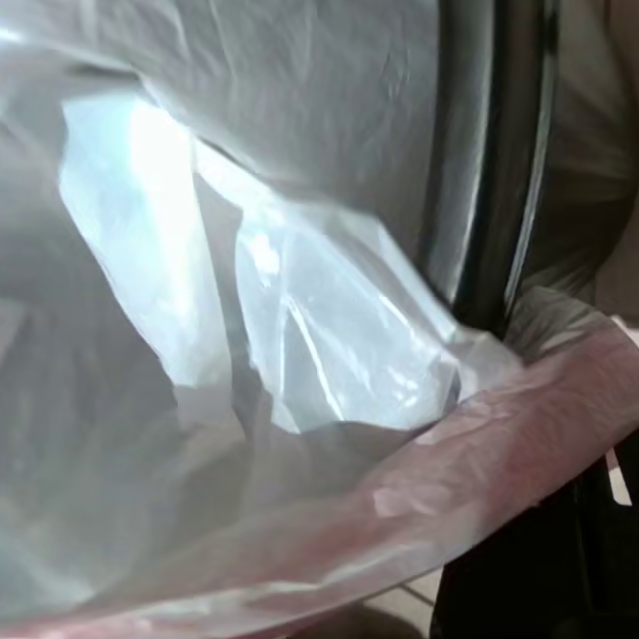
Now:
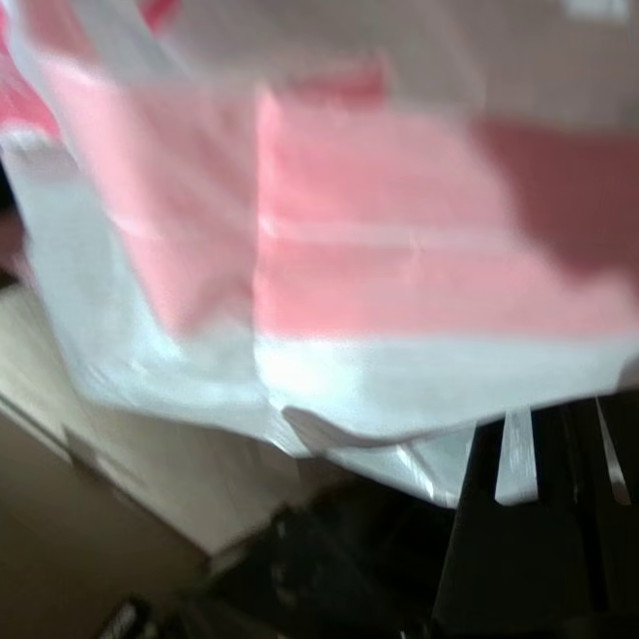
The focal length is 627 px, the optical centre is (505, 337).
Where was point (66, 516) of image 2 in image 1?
out of view
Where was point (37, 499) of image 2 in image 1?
out of view
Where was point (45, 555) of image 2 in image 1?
out of view
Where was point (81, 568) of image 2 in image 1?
out of view
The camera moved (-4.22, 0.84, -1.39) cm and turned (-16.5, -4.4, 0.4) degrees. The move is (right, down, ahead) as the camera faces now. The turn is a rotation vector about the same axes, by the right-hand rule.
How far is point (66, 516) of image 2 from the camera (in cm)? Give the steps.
In image 1: out of view, so can't triangulate
Depth ≈ 107.5 cm
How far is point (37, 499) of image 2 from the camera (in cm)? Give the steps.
In image 1: out of view, so can't triangulate
Depth ≈ 107.6 cm
